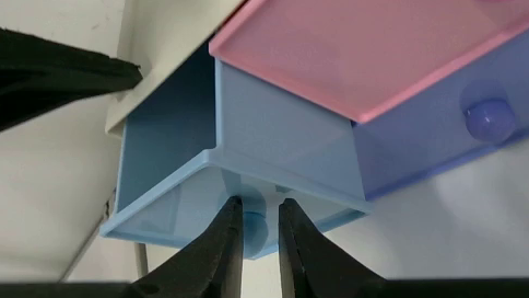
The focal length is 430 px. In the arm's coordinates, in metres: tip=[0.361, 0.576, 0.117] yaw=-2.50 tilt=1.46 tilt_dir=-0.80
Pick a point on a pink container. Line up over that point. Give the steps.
Pink container: at (381, 19)
Going straight down, the gripper lands at: (261, 207)
Gap right in the image ≈ 0.059 m
Gap up in the image ≈ 0.044 m
Image right, in the arm's axes = (cos(yaw), sin(yaw)) = (cos(-2.50), sin(-2.50)) = (-0.801, -0.598)
Image up, in the arm's axes = (-sin(yaw), cos(yaw)) = (0.598, -0.801)
Move = gap right · image right + gap up · image up = 0.059 · (-0.801, -0.598) + 0.044 · (0.598, -0.801) = (-0.021, -0.071) m
Goal = tip + move = (0.361, 0.576) + (-0.021, -0.071) = (0.340, 0.505) m
Distance to move = √((-0.021)² + (-0.071)²) = 0.074 m
Lined up before the move (within 0.02 m)? 0.074 ≥ 0.02, so no
